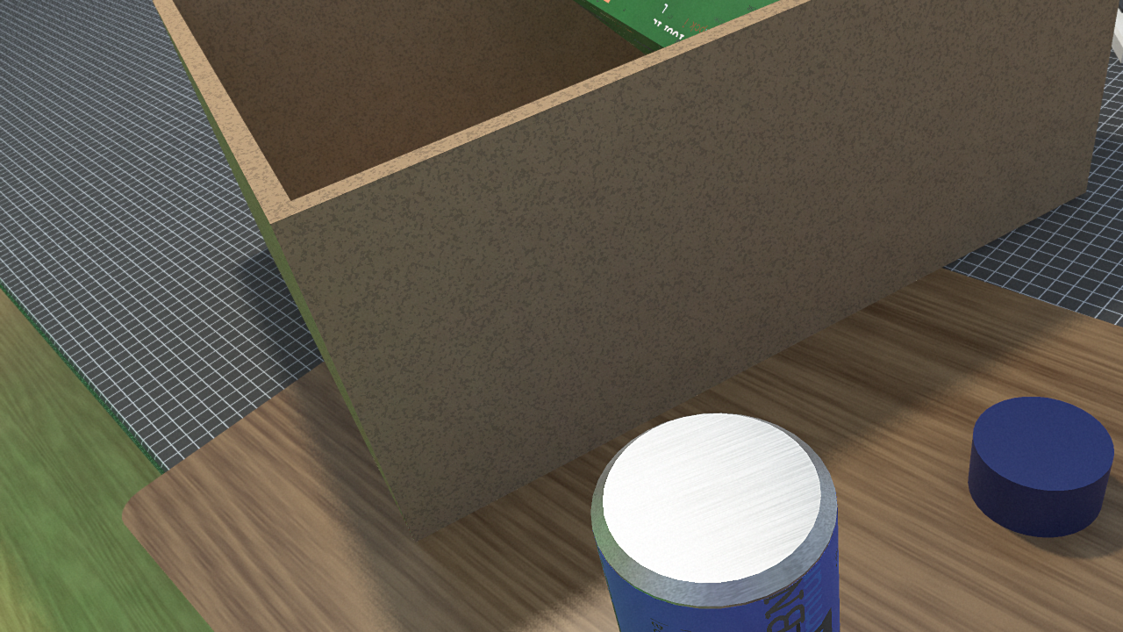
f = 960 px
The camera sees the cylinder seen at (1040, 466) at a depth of 35.8 centimeters.
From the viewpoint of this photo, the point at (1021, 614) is 34.4 centimeters away.
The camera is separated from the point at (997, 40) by 43.2 centimeters.
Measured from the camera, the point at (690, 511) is 25.4 centimeters away.
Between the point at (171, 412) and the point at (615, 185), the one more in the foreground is the point at (615, 185).
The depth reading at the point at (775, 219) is 42.4 centimeters.
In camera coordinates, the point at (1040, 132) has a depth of 47.9 centimeters.
